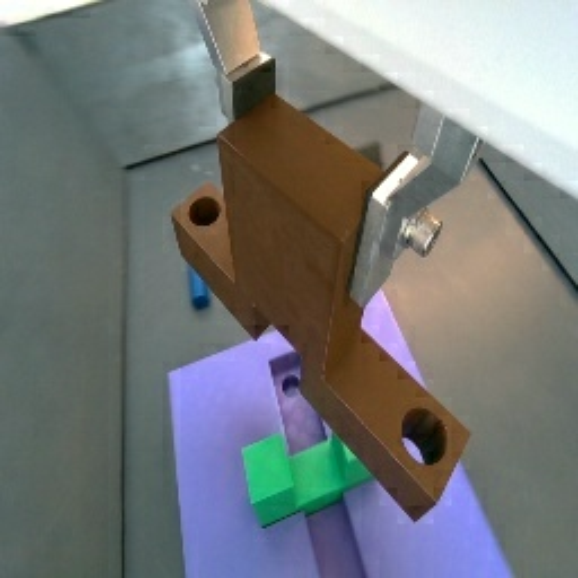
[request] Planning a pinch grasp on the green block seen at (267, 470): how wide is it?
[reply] Around 0.028 m
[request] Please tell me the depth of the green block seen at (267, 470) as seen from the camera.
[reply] Around 0.247 m
